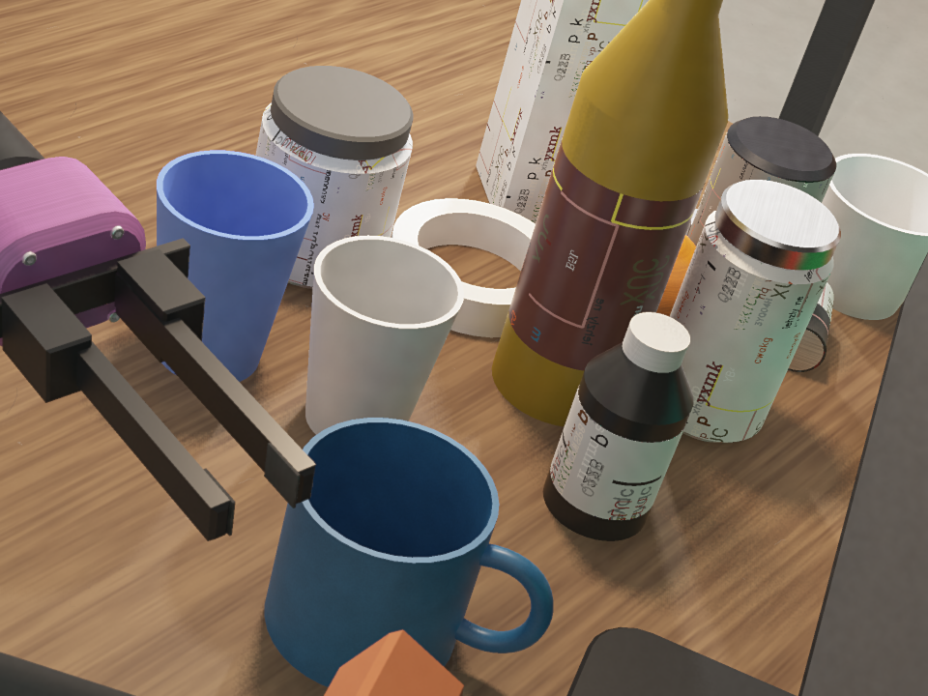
I'd like to know which is nearer the camera: the point at column 47, row 377 or the bottle at pixel column 622, row 432. -> the point at column 47, row 377
Estimate the camera's range to the jar at pixel column 750, row 303. (in m) Roughly is fine. -> 0.85 meters
distance from camera to the point at column 316, row 603? (in m) Roughly is fine. -> 0.70 meters
What distance is the point at column 819, row 337 from the camera at? (in m) Roughly is fine. -> 0.97 meters
Depth to the cup at pixel column 873, row 245, please. (in m) Roughly is fine. -> 1.01 meters
How far off is the mug at pixel column 393, row 513 from whoever took this picture? (in m) Roughly is fine. -> 0.77 meters
Who's farther from the camera here, the point at column 133, row 510 or the point at column 24, row 217? -> the point at column 133, row 510
In this picture, how far from the camera is the point at column 326, row 298? (in m) Roughly is fine. -> 0.79 meters
